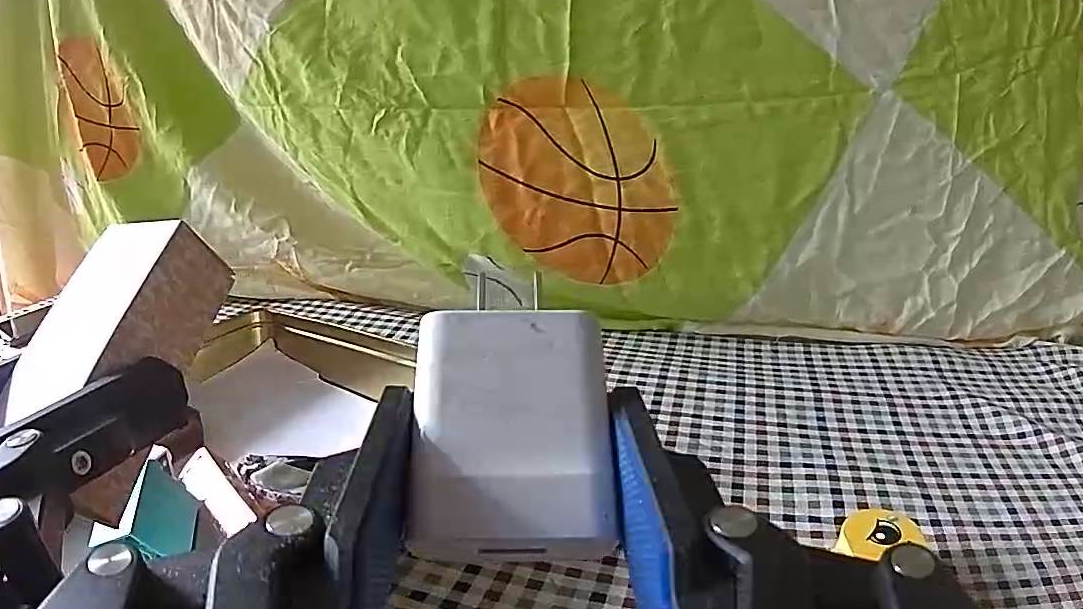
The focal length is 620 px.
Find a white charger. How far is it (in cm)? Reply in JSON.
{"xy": [514, 437], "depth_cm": 10.3}
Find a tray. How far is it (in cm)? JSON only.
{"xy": [319, 342], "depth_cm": 38.8}
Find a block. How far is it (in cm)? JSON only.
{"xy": [879, 532], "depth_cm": 19.5}
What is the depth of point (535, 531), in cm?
9.3
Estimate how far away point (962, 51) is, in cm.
36.4
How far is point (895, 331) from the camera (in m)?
0.428
